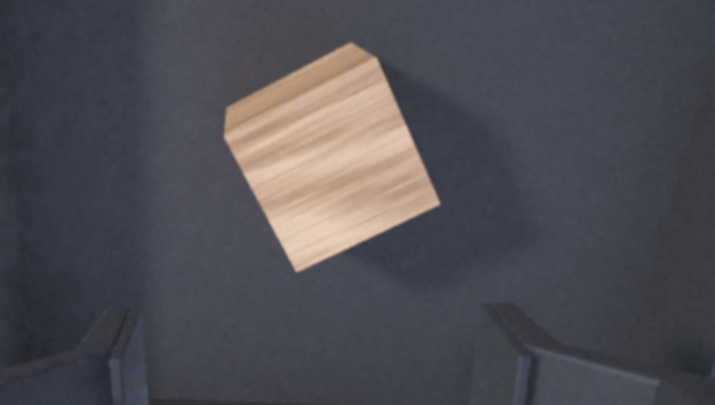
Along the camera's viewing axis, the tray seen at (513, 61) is 224 mm out.
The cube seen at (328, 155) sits 180 mm from the camera.
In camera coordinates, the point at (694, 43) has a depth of 231 mm.
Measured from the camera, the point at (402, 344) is 248 mm away.
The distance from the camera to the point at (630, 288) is 254 mm.
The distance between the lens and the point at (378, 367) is 249 mm.
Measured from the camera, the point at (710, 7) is 229 mm away.
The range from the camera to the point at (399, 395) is 254 mm.
